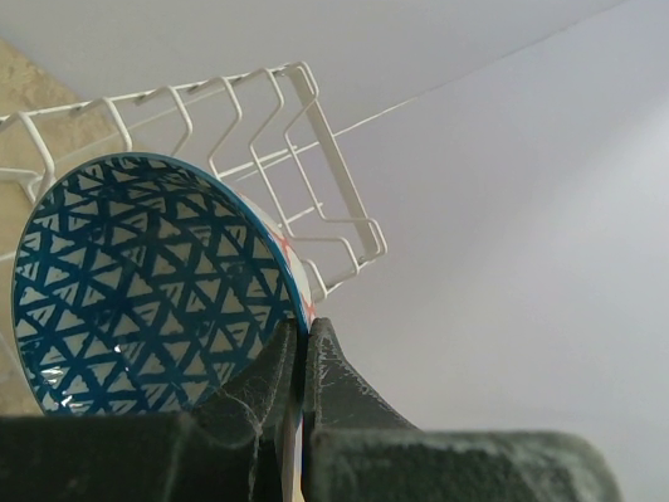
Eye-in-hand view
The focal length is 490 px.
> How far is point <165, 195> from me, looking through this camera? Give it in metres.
Around 0.168 m.
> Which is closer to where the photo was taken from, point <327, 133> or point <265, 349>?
Point <265, 349>, it seems.
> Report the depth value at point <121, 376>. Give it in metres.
It's roughly 0.183 m from the lens.
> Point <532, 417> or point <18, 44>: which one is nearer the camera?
Point <18, 44> is the nearer one.
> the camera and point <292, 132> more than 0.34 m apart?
yes
